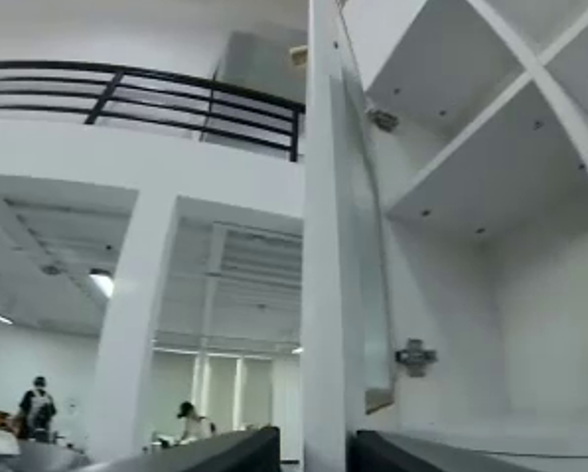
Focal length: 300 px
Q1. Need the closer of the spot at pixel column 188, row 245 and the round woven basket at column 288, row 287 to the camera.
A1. There isn't a round woven basket in this view.

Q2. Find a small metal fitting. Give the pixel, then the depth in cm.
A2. column 415, row 358, 30 centimetres

